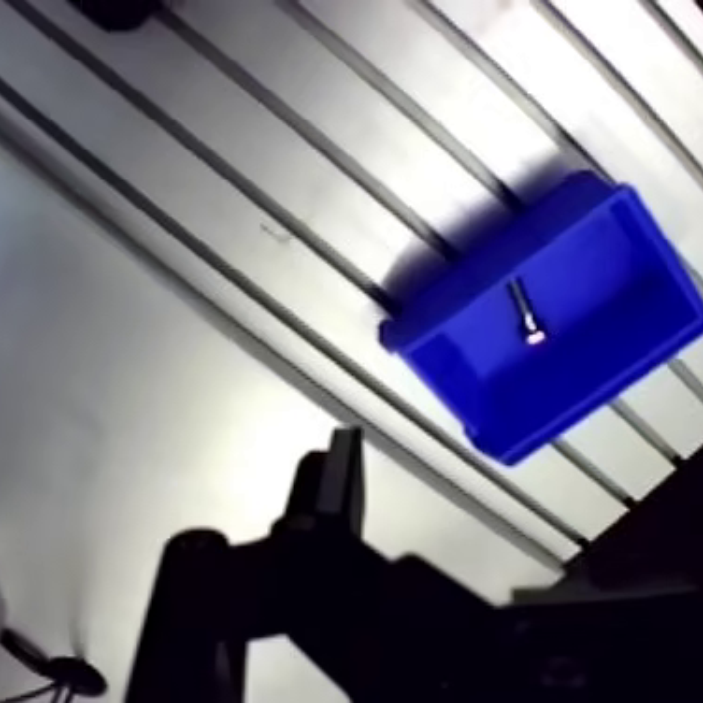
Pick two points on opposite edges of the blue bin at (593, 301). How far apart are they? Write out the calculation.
Physical size ≈ 11.8 cm
Opposite edges: (487, 240), (608, 400)
Size in the image = √((608 - 487)² + (400 - 240)²) = 201 px
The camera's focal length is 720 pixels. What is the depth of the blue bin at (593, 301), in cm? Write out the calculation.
Distance from the camera = focal length × physical size / size in the image = 720 × 11.8 / 201 = 42.3 cm
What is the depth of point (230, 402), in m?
0.470
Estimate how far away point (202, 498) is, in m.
0.502
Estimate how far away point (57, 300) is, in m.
0.434
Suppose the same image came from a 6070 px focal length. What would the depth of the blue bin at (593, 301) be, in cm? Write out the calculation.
Distance from the camera = focal length × physical size / size in the image = 6070 × 11.8 / 201 = 356.3 cm
